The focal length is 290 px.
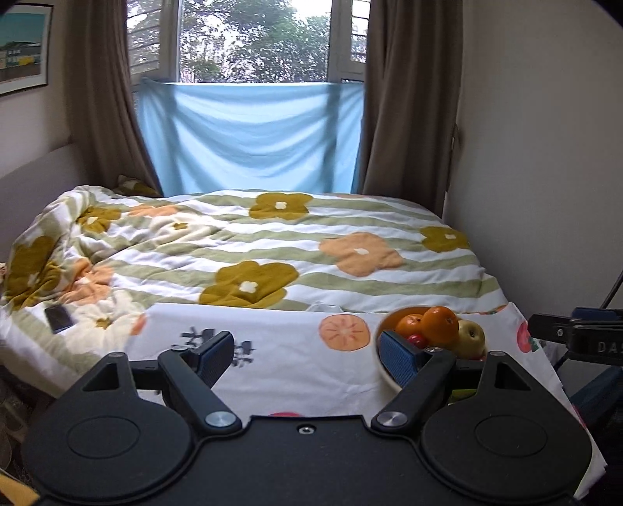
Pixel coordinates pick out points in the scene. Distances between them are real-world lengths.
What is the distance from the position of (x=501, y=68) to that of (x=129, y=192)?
2044 mm

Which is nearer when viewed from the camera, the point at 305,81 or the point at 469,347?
the point at 469,347

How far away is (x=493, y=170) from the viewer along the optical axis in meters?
1.036

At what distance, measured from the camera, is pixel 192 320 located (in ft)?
1.521

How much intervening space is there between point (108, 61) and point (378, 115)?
4.970 feet

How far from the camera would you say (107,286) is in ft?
2.664

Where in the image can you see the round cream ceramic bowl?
(384, 371)

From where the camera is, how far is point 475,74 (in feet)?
3.282

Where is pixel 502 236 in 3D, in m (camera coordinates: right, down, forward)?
(0.832, -0.143, 1.024)

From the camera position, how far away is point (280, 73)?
1.318 metres

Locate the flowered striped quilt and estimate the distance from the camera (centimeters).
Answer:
[272,249], 100.1 centimeters

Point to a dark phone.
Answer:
(58, 318)

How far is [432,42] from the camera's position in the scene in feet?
3.404

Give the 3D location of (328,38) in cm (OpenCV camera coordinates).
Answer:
(12.1, -127.0, 121.4)

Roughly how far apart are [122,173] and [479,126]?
79.09 inches

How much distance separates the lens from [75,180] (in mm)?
1188

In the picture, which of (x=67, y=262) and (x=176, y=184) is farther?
(x=176, y=184)

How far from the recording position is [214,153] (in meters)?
1.528

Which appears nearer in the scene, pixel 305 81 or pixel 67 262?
pixel 67 262

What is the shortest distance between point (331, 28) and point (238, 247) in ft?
4.256

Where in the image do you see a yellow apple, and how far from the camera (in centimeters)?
(471, 338), 36.6 centimeters
